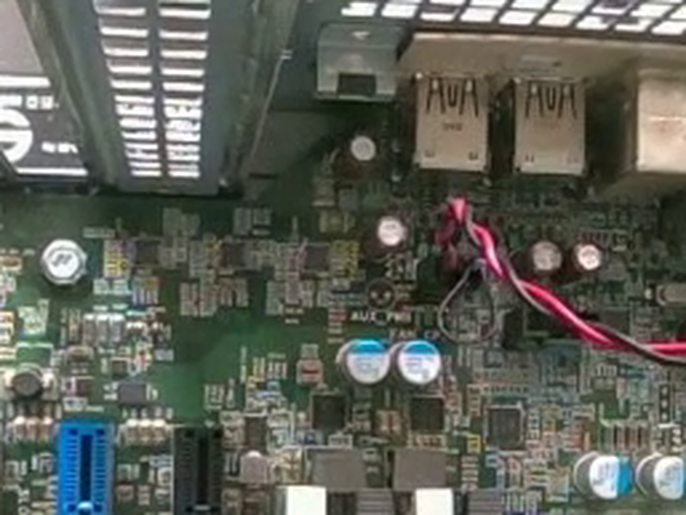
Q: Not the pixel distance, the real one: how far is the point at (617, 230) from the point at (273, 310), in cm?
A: 6.9 cm or so.
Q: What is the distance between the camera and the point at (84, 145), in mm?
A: Looks like 162 mm.
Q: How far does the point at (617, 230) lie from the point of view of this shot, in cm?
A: It's roughly 20.9 cm from the lens.
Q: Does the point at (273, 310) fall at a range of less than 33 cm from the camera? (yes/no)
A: Yes.
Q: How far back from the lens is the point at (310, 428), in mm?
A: It's about 195 mm away.
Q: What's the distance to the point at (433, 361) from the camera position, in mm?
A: It's about 190 mm away.
